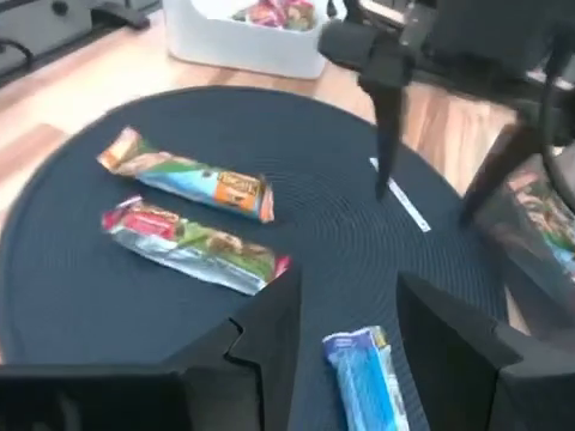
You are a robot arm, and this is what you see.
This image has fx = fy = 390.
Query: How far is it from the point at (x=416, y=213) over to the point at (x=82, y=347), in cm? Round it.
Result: The direct distance between the point at (x=416, y=213) and the point at (x=82, y=347) works out to 28 cm.
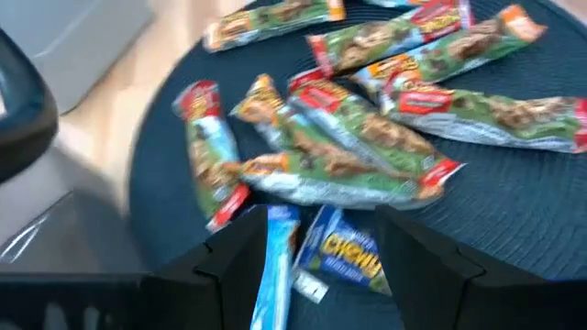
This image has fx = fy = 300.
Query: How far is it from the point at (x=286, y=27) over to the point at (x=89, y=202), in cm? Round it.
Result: The direct distance between the point at (x=286, y=27) and the point at (x=89, y=202) works out to 24 cm.
